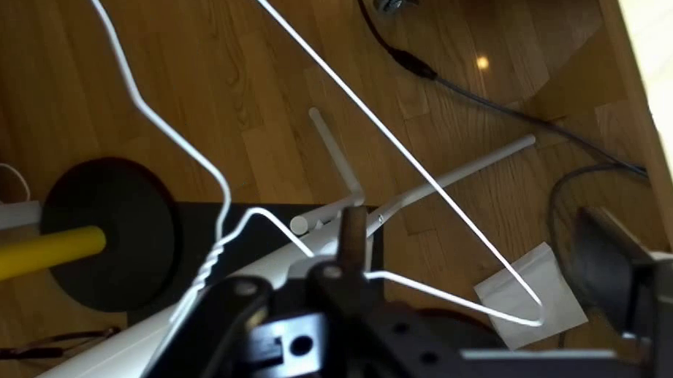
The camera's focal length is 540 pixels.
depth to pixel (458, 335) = 104.5 centimeters
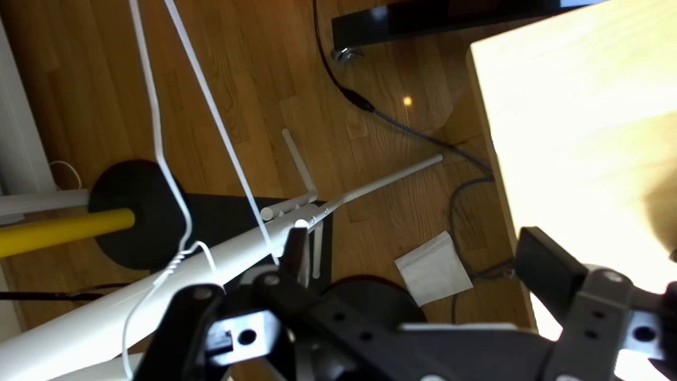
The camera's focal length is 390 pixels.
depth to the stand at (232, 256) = 39.3 centimeters
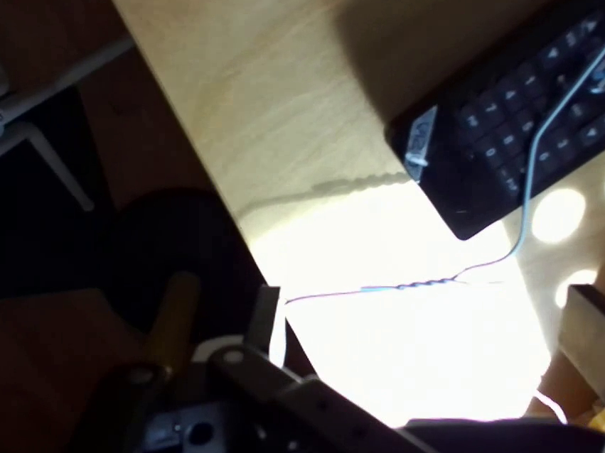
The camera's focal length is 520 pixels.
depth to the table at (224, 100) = 20.0 centimeters
